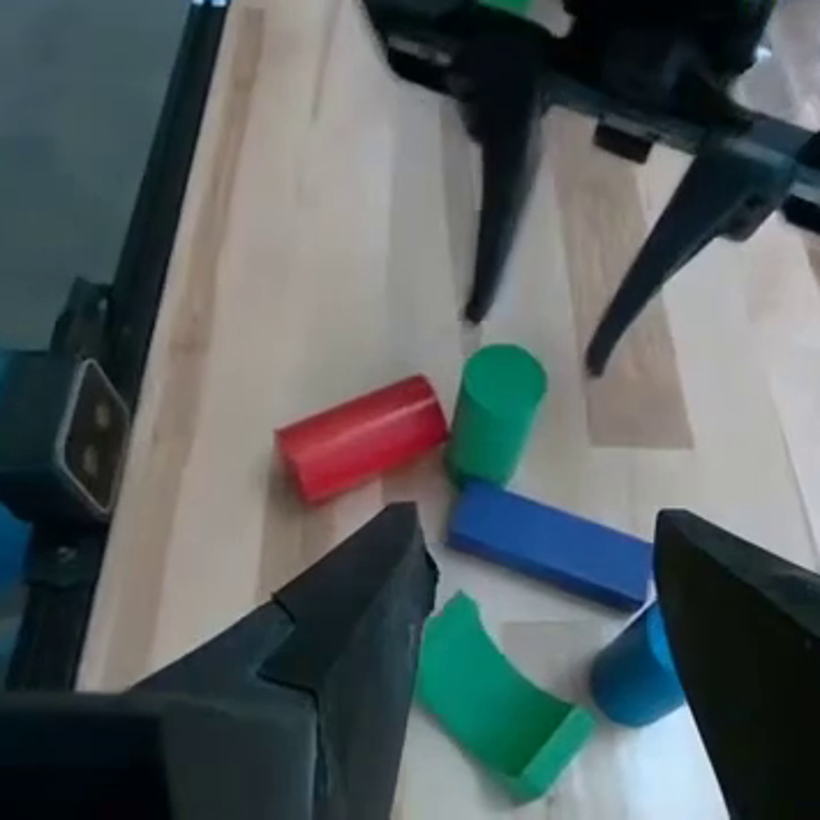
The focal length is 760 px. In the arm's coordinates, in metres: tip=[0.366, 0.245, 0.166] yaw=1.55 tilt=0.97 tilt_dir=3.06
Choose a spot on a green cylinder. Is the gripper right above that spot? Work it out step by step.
Green cylinder: at (497, 412)
Where the gripper would land: (464, 749)
Gap right in the picture: about 0.005 m
Gap up in the picture: about 0.095 m
Picture right, in the arm's axes = (cos(yaw), sin(yaw)) = (cos(1.55), sin(1.55)) = (0.021, 1.000)
Picture up, in the arm's axes = (-sin(yaw), cos(yaw)) = (-1.000, 0.021)
Move = gap right * picture right + gap up * picture up = 0.005 * (0.021, 1.000) + 0.095 * (-1.000, 0.021) = (-0.095, 0.007) m
New position = tip + move = (0.366, 0.245) + (-0.095, 0.007) = (0.271, 0.252) m
Distance to move = sqrt((-0.095)^2 + 0.007^2) = 0.095 m
Lined up (within 0.02 m)? 0.095 >= 0.02, so no
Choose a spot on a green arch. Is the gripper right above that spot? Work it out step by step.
Green arch: at (497, 705)
Where the gripper would land: (464, 749)
Gap right in the picture: about 0.011 m
Gap up in the picture: about 0.014 m
Picture right, in the arm's axes = (cos(yaw), sin(yaw)) = (cos(1.55), sin(1.55)) = (0.021, 1.000)
Picture up, in the arm's axes = (-sin(yaw), cos(yaw)) = (-1.000, 0.021)
Move = gap right * picture right + gap up * picture up = 0.011 * (0.021, 1.000) + 0.014 * (-1.000, 0.021) = (-0.014, 0.011) m
New position = tip + move = (0.366, 0.245) + (-0.014, 0.011) = (0.352, 0.256) m
Distance to move = sqrt((-0.014)^2 + 0.011^2) = 0.018 m
Lined up (within 0.02 m)? 0.018 < 0.02, so yes
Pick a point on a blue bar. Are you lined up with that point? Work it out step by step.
Blue bar: at (550, 543)
Where the gripper would land: (464, 749)
Gap right in the picture: about 0.030 m
Gap up in the picture: about 0.070 m
Picture right, in the arm's axes = (cos(yaw), sin(yaw)) = (cos(1.55), sin(1.55)) = (0.021, 1.000)
Picture up, in the arm's axes = (-sin(yaw), cos(yaw)) = (-1.000, 0.021)
Move = gap right * picture right + gap up * picture up = 0.030 * (0.021, 1.000) + 0.070 * (-1.000, 0.021) = (-0.069, 0.031) m
New position = tip + move = (0.366, 0.245) + (-0.069, 0.031) = (0.297, 0.276) m
Distance to move = sqrt((-0.069)^2 + 0.031^2) = 0.076 m
Lined up (within 0.02 m)? 0.076 >= 0.02, so no
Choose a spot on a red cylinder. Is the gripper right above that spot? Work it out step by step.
Red cylinder: at (359, 435)
Where the gripper would land: (464, 749)
Gap right in the picture: about -0.042 m
Gap up in the picture: about 0.100 m
Picture right, in the arm's axes = (cos(yaw), sin(yaw)) = (cos(1.55), sin(1.55)) = (0.021, 1.000)
Picture up, in the arm's axes = (-sin(yaw), cos(yaw)) = (-1.000, 0.021)
Move = gap right * picture right + gap up * picture up = -0.042 * (0.021, 1.000) + 0.100 * (-1.000, 0.021) = (-0.101, -0.040) m
New position = tip + move = (0.366, 0.245) + (-0.101, -0.040) = (0.265, 0.205) m
Distance to move = sqrt((-0.101)^2 + (-0.040)^2) = 0.109 m
Lined up (within 0.02 m)? 0.109 >= 0.02, so no
